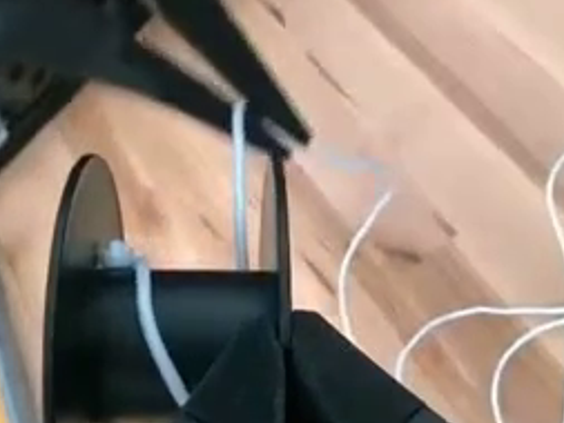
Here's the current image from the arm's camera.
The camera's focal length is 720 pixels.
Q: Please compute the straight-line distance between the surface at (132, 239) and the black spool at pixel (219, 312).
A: 0.382 m
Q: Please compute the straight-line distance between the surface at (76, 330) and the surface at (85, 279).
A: 0.009 m
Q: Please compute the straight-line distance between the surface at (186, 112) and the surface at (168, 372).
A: 0.079 m
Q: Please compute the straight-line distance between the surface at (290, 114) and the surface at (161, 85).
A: 0.033 m
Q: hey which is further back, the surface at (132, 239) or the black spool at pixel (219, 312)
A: the surface at (132, 239)
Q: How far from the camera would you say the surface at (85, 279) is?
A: 0.121 m
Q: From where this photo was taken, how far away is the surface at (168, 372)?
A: 0.118 m
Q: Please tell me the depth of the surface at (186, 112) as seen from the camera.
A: 0.178 m
